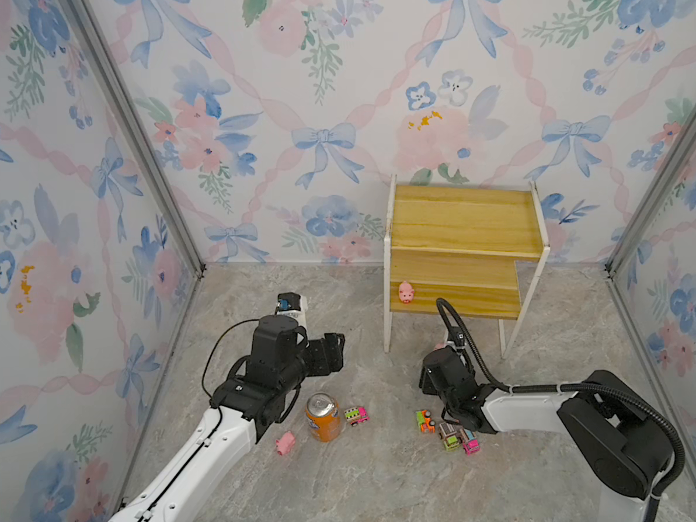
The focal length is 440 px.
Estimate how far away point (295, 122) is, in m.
0.95
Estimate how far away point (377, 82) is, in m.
0.90
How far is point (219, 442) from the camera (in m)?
0.52
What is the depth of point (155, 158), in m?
0.99
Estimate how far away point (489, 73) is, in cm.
87.4
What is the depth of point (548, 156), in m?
1.01
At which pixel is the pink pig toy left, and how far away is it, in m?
(287, 441), 0.891 m
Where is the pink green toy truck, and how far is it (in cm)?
(358, 414), 91.8 cm
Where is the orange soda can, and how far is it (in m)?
(322, 415), 0.834 m
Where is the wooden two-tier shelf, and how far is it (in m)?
(455, 250), 0.798 m
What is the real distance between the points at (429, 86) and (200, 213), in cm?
65.2
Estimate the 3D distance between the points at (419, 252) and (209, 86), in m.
0.55
